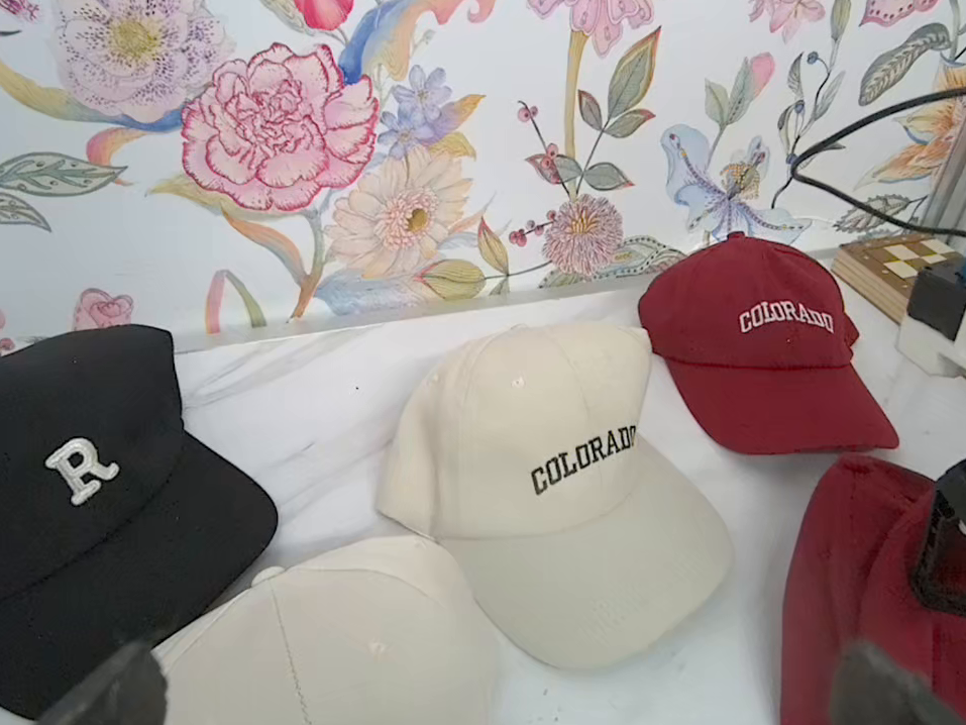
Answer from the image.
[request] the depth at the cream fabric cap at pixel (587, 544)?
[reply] 41.7 cm
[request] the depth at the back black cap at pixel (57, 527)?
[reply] 37.9 cm
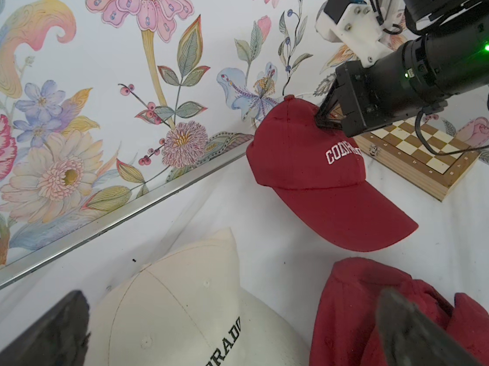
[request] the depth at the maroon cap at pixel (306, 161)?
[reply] 35.7 cm
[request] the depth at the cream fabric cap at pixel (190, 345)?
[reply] 23.9 cm
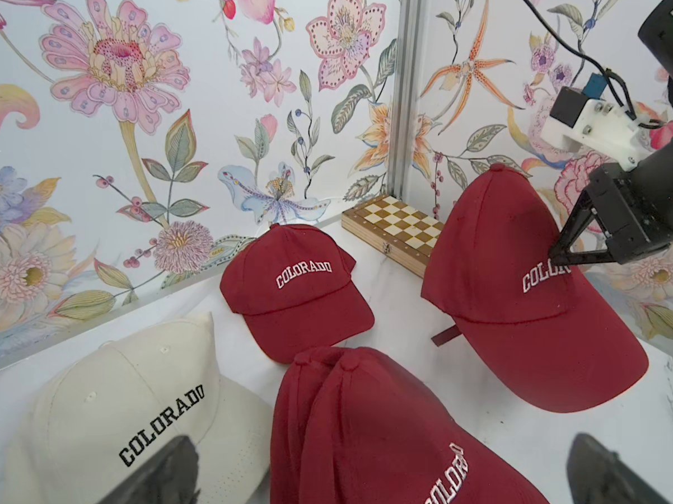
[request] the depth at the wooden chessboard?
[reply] 70.0 cm
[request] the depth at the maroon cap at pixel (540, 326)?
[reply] 34.5 cm
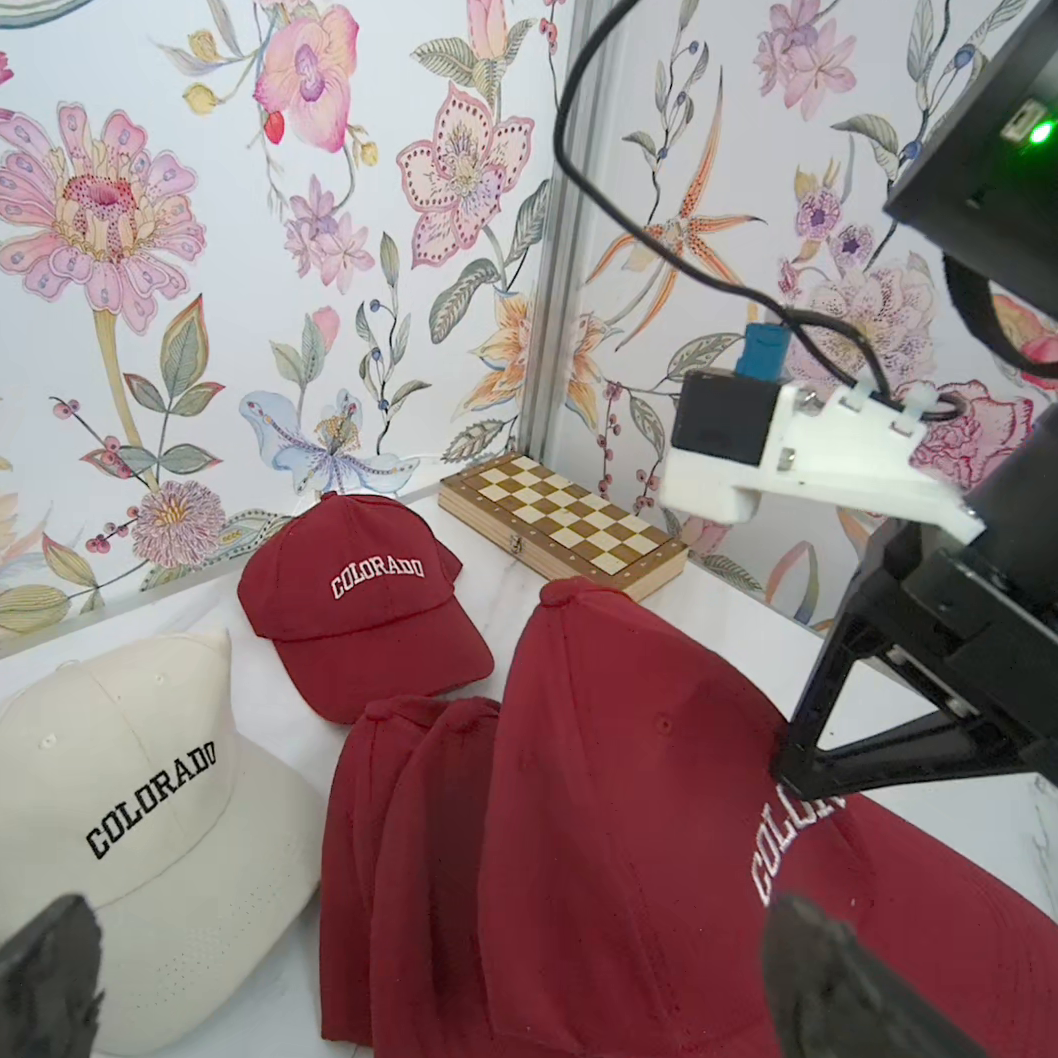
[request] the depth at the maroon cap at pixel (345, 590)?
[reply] 53.4 cm
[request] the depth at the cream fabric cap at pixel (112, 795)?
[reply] 36.6 cm
